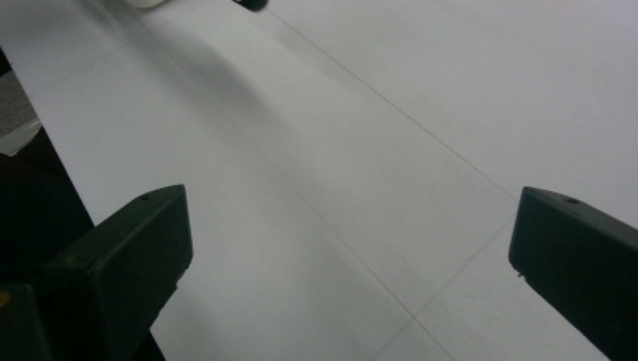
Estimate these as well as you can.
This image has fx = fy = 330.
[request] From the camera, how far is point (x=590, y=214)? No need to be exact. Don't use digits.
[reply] seven centimetres
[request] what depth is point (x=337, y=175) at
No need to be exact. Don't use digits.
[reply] twenty-one centimetres
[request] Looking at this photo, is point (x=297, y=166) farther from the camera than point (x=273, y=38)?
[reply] no
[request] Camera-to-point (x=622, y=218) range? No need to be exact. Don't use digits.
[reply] eighteen centimetres
